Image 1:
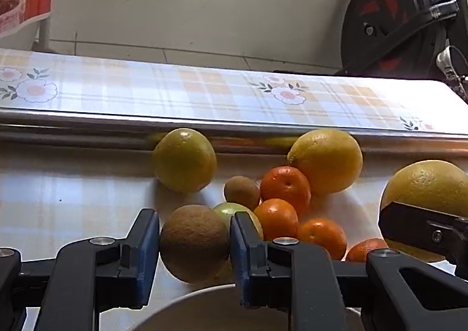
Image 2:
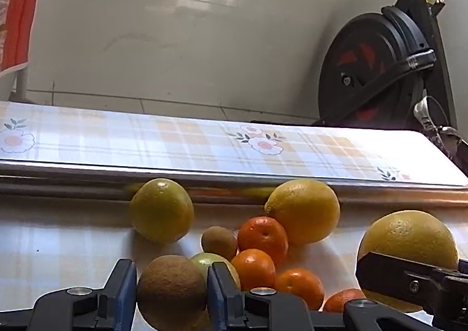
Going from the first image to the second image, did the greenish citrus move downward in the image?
yes

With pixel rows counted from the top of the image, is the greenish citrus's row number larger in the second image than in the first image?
yes

